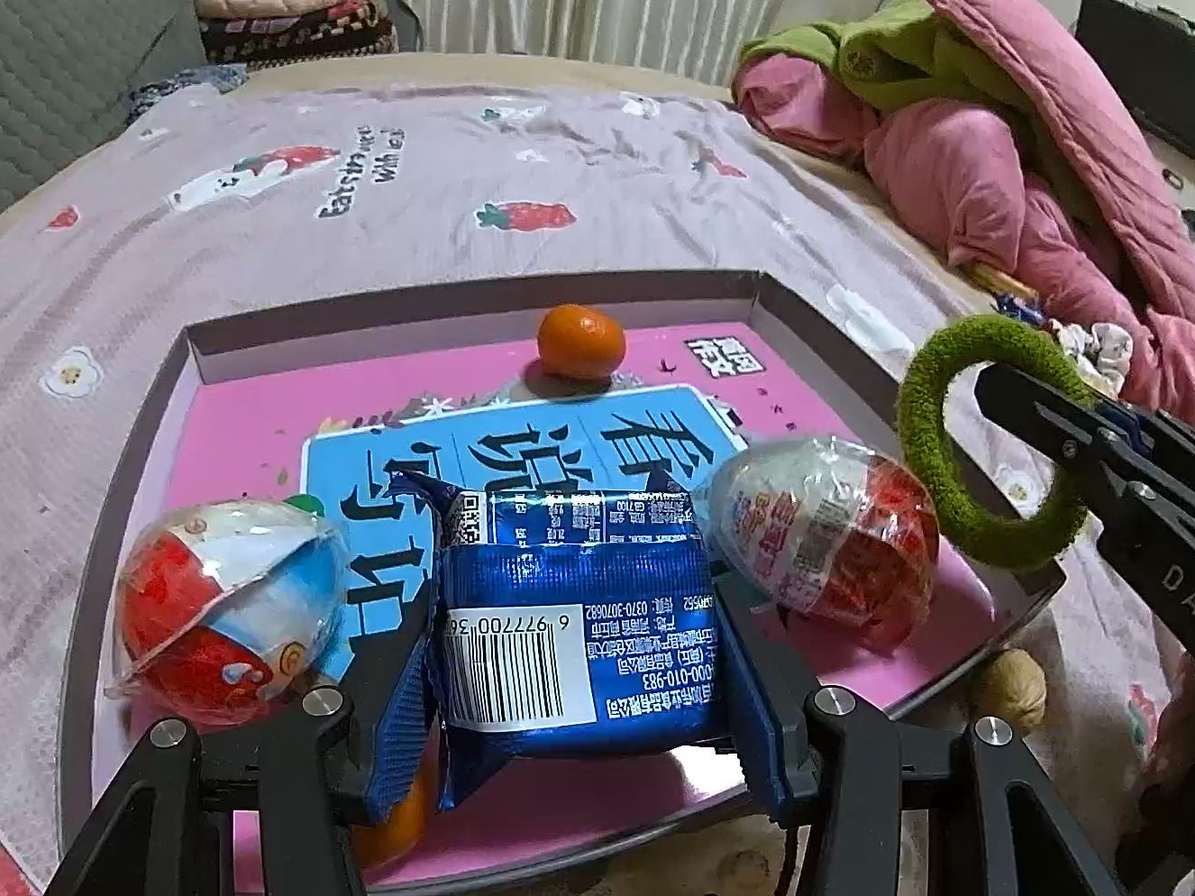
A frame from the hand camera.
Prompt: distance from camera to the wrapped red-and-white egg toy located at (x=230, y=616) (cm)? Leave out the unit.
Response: 9.7

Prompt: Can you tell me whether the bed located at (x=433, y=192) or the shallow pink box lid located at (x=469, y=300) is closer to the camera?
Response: shallow pink box lid

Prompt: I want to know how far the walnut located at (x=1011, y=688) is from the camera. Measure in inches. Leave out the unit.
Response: 4.9

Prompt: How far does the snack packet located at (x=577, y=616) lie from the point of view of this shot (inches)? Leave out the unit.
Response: 3.8

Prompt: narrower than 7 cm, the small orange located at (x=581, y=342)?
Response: yes

